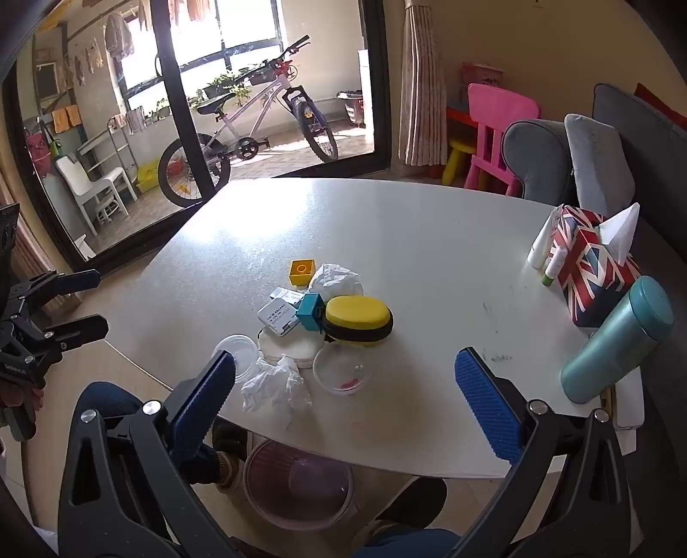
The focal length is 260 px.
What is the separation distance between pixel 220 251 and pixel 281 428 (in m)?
0.34

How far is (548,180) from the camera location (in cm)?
49.0

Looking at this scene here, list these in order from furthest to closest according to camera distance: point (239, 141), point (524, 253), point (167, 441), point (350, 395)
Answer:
point (239, 141) → point (524, 253) → point (350, 395) → point (167, 441)

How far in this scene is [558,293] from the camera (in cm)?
30.4

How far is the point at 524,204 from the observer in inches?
18.38

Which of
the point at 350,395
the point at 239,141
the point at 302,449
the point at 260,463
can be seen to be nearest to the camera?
the point at 302,449

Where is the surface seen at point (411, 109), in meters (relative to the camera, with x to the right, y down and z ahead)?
(0.354, -0.879, 1.141)

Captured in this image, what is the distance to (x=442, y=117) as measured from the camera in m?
1.13

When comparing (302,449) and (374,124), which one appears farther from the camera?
(374,124)

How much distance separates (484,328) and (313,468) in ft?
1.76

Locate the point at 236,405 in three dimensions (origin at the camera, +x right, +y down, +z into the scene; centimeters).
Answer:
(-12.0, 14.3, 25.4)

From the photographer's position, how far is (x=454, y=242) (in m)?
0.40

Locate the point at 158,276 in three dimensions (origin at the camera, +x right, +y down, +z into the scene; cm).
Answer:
(-36.2, -0.4, 42.4)

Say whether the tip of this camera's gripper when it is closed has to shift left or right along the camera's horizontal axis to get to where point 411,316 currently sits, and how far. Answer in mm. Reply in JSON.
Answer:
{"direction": "right", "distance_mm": 82}

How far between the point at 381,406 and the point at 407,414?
0.03 meters

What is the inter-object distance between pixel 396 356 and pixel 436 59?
1370mm

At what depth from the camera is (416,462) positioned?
0.20 meters

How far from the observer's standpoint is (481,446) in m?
0.20

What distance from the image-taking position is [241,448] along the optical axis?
1.754 ft

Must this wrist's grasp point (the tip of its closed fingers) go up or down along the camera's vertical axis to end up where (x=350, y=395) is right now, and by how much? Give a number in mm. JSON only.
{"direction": "down", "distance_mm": 85}

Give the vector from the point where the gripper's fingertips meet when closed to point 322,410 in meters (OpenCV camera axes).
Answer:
(-0.023, 0.100, 0.117)

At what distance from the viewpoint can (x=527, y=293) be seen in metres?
0.31

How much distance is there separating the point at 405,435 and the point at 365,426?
0.133 ft

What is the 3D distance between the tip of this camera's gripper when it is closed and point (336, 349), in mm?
171

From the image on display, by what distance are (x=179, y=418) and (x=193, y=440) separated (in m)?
0.01

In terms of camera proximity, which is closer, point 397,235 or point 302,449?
point 302,449
